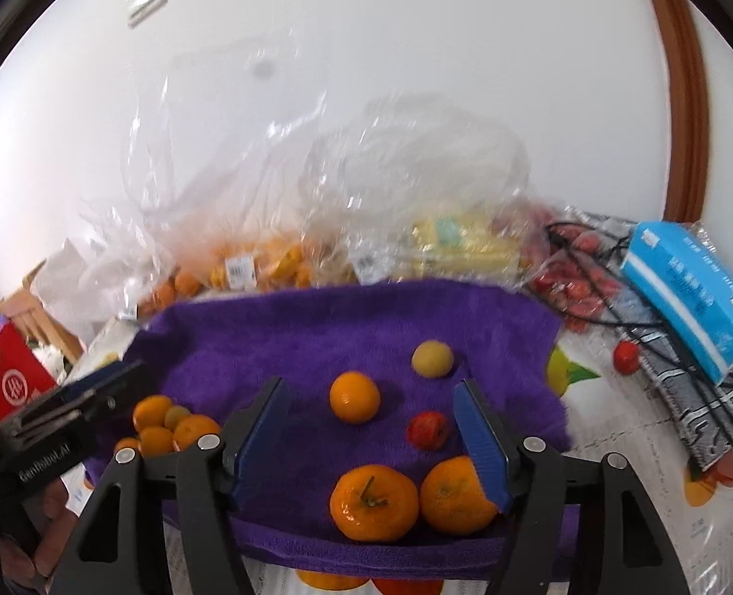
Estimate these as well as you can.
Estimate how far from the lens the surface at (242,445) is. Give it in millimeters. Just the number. 69
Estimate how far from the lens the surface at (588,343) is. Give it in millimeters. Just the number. 203
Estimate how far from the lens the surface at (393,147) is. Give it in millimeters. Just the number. 202
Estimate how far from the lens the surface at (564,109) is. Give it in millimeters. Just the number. 284
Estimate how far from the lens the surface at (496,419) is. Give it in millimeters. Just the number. 81
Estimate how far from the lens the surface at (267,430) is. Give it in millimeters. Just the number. 84
